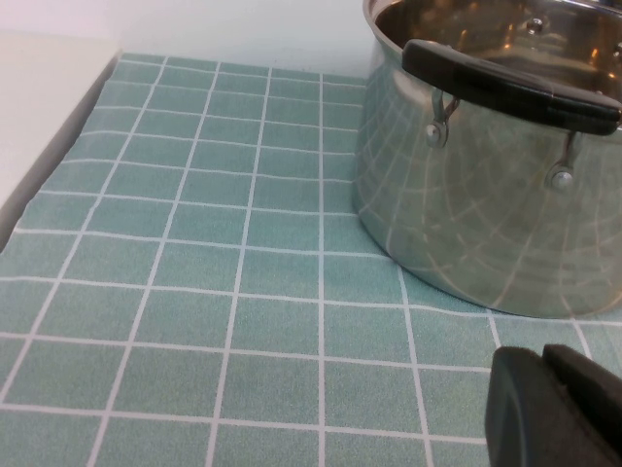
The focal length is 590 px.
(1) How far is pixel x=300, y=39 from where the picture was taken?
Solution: Roughly 23.0 inches
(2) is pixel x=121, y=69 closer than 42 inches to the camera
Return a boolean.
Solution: True
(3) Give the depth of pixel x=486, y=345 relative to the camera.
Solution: Roughly 13.1 inches
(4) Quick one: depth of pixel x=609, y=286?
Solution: Roughly 13.3 inches
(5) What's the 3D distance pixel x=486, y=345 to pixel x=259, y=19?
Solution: Roughly 15.4 inches
